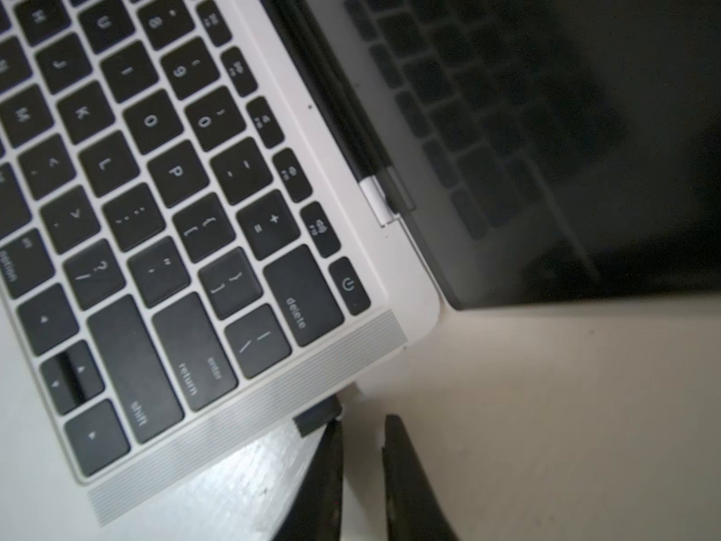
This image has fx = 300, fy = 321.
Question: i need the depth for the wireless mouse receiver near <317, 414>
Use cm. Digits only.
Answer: 9.3

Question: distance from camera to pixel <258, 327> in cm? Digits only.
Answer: 9.2

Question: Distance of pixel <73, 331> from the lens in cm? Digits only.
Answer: 9.0

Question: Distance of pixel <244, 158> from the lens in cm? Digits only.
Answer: 9.5

